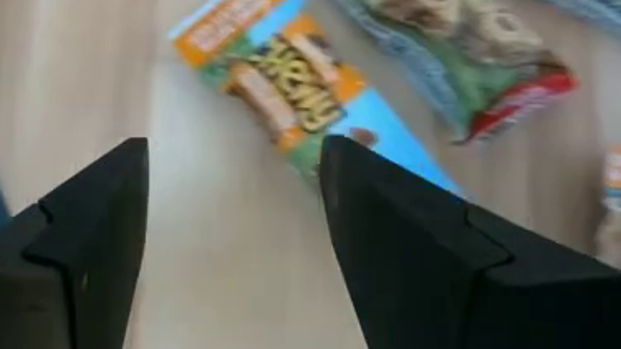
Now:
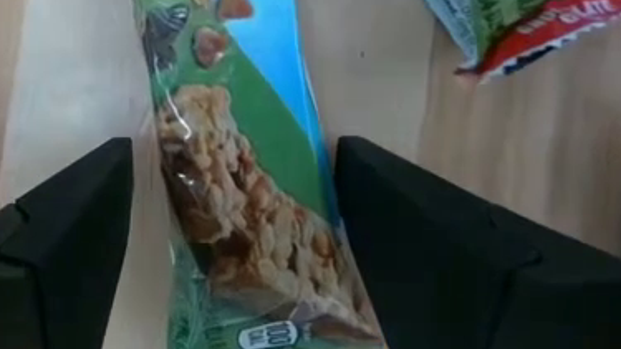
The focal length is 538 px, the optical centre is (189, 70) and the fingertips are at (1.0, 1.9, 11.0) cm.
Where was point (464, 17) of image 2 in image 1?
[451, 106]
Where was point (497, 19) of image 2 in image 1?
[471, 107]
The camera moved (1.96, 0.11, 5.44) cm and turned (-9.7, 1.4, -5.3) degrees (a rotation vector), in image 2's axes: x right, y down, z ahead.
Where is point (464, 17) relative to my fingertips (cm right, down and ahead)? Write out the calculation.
In image 1: (451, 106)
Lens distortion: small
With the camera's turn undone = (451, 106) rotated by (9.7, -1.4, 5.3) degrees = (435, 38)
Parallax in x = 435 - 464 = -29 px
Pixels from centre = 435 - 189 = 246 px
Depth = (focal length * move right - pixels from centre * move ahead) / parallax = (538 * 1.96 - 246 * 5.44) / (-29) = (1054.48 - 1338.24) / (-29) = -283.76 / (-29) = 9.8 cm
Right of the camera = (x - centre x) * depth / focal length = (464 - 189) * 9.8 / 538 = 5.0 cm
Down from the camera = (y - centre y) * depth / focal length = (17 - 70) * 9.8 / 538 = -1.0 cm
Offset = (right, down, depth) - fingertips = (5.0, -1.0, 9.8) - (1.0, 1.9, 11.0) = (4.0, -2.9, -1.2) cm
Between the fingers? no
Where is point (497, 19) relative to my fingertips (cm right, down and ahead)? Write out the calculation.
In image 1: (471, 107)
Lens distortion: small
With the camera's turn undone = (471, 107) rotated by (9.7, -1.4, 5.3) degrees = (454, 41)
Parallax in x = 454 - 497 = -43 px
Pixels from centre = 454 - 189 = 265 px
Depth = (focal length * move right - pixels from centre * move ahead) / parallax = (538 * 1.96 - 265 * 5.44) / (-43) = (1054.48 - 1441.6) / (-43) = -387.12 / (-43) = 9.0 cm
Right of the camera = (x - centre x) * depth / focal length = (497 - 189) * 9.0 / 538 = 5.2 cm
Down from the camera = (y - centre y) * depth / focal length = (19 - 70) * 9.0 / 538 = -0.9 cm
Offset = (right, down, depth) - fingertips = (5.2, -0.9, 9.0) - (1.0, 1.9, 11.0) = (4.2, -2.8, -2.0) cm
Between the fingers? no
